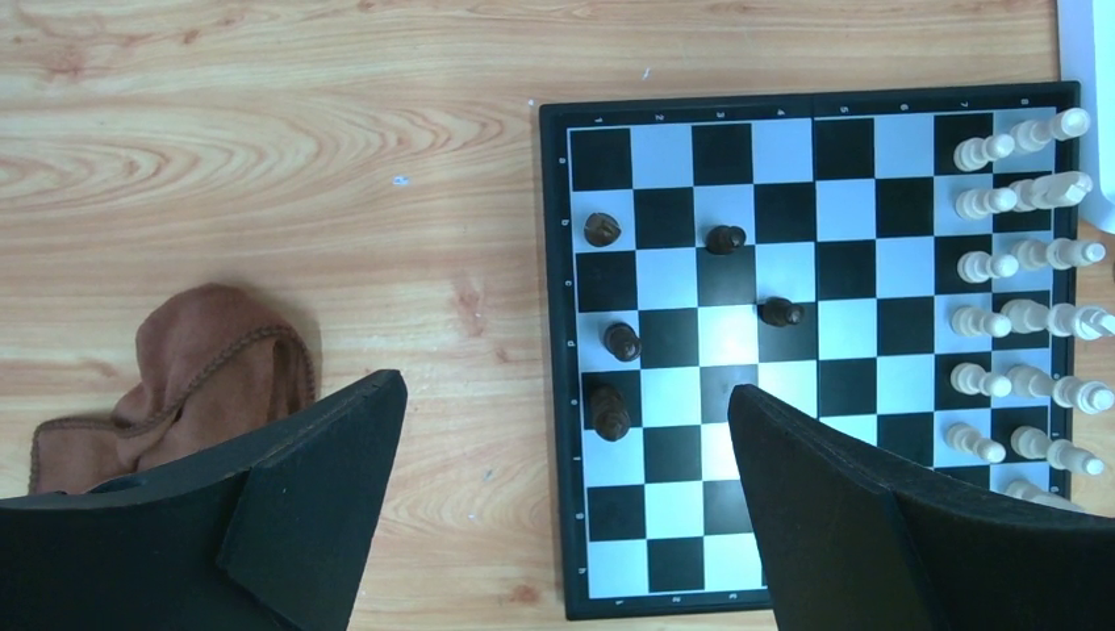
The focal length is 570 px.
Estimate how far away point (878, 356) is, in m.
0.303
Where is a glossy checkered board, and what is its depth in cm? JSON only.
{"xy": [822, 170], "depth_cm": 29.5}
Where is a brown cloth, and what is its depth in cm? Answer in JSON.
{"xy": [226, 367], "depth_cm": 27.8}
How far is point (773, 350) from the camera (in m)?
0.302
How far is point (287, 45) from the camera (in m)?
0.303
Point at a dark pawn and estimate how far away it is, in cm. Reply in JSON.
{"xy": [784, 314], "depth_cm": 28.0}
